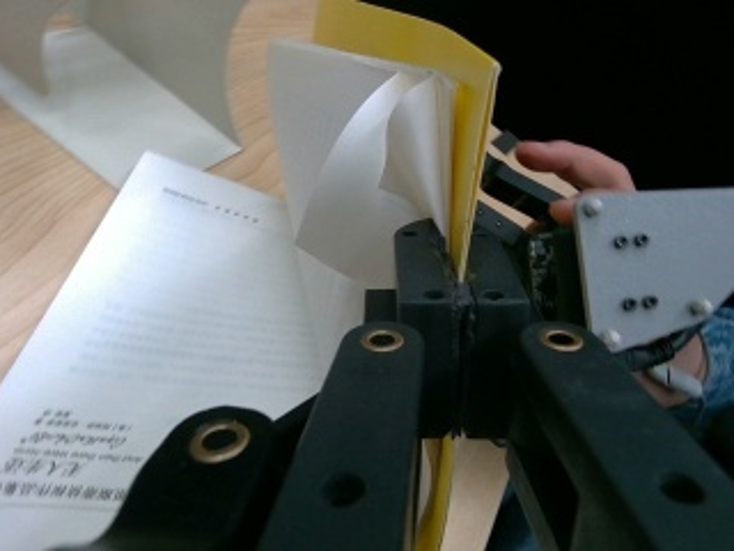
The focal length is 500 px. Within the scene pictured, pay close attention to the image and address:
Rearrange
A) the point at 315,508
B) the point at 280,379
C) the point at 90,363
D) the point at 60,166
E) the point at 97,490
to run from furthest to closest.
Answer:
the point at 60,166, the point at 280,379, the point at 90,363, the point at 97,490, the point at 315,508

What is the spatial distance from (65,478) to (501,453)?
7.92 inches

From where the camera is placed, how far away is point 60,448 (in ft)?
0.634

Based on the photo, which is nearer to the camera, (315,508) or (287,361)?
(315,508)

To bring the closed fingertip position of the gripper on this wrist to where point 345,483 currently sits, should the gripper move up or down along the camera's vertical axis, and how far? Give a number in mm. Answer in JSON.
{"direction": "down", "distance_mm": 27}

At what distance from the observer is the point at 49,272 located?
9.15 inches

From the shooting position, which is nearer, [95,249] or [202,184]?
[95,249]

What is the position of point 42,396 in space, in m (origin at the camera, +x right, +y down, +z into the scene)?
(-0.125, 0.046, 0.201)

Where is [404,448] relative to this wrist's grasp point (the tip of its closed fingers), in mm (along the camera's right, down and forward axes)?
(-9, 24, -51)

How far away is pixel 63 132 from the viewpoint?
282 mm

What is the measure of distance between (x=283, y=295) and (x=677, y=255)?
0.189 m

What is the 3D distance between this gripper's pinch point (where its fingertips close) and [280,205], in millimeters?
220

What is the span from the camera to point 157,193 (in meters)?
0.281

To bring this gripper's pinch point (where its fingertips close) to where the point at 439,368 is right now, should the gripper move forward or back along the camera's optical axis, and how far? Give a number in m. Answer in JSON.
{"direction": "back", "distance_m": 0.019}

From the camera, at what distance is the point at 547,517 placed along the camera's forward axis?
69 mm

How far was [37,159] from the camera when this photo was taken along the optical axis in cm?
26.6

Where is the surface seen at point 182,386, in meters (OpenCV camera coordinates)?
(-0.080, 0.049, 0.224)

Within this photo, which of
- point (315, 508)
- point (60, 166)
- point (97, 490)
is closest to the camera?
point (315, 508)

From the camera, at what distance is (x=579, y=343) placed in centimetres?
7.5

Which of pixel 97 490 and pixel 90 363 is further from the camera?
pixel 90 363

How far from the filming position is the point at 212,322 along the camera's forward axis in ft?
0.813

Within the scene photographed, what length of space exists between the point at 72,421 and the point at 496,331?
0.183m

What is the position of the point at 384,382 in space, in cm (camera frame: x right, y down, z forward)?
(0.3, 1.5, 6.8)

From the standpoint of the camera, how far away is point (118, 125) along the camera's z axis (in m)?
0.300

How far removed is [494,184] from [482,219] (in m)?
0.017

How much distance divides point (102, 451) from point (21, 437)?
0.027 meters

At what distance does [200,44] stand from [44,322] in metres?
0.180
